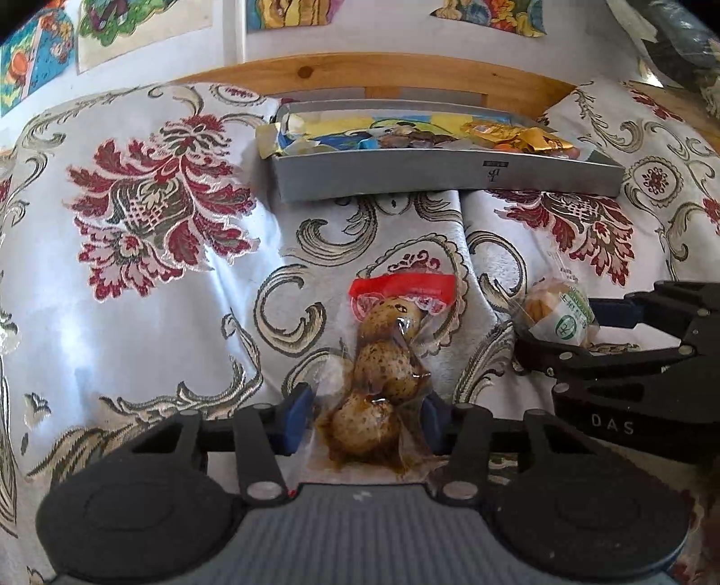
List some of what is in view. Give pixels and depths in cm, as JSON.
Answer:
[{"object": "grey tray", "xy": [445, 178], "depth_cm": 23.6}, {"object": "flowered cloth", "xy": [149, 279], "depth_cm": 16.1}, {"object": "quail egg pack", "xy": [383, 373], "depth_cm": 13.6}]

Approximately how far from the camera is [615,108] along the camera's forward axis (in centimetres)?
29.8

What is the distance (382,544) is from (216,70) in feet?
1.649

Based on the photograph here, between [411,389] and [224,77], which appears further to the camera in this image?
[224,77]

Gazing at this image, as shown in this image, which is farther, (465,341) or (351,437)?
(465,341)

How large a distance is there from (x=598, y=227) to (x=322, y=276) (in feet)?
0.735

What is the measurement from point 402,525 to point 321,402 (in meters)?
0.086

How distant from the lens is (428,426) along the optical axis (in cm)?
10.9

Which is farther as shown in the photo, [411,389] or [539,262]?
[539,262]

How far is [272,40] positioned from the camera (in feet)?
1.198

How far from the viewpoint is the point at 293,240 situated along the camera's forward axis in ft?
0.771

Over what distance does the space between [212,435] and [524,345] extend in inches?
5.97

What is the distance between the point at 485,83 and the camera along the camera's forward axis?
0.396 metres

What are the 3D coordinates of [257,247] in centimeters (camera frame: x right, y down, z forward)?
(-7.1, -4.3, 21.1)

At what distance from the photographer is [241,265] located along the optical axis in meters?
0.198

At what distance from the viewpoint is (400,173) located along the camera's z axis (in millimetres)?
228

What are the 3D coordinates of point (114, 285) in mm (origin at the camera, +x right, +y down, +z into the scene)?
(-140, -15, 149)

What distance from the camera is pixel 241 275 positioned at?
0.640 feet
